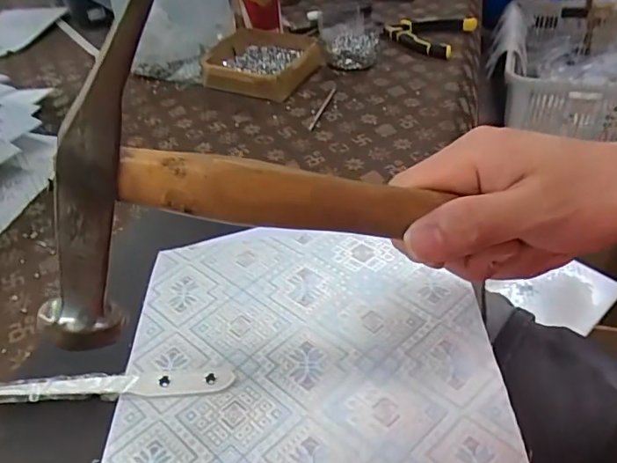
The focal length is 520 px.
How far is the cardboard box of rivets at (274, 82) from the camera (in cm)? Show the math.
Edges: (205, 54), (314, 71)
Physical size: about 15.4 cm
Size in pixels = sqrt((314 - 205)^2 + (71 - 54)^2) = 110 px
Depth = focal length * physical size / size in pixels = 520 * 15.4 / 110 = 72.8 cm
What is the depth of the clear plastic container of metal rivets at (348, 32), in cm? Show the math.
Edges: (348, 3), (348, 70)
Physical size: about 10.3 cm
Size in pixels = 70 - 3 = 67 px
Depth = focal length * physical size / size in pixels = 520 * 10.3 / 67 = 79.9 cm
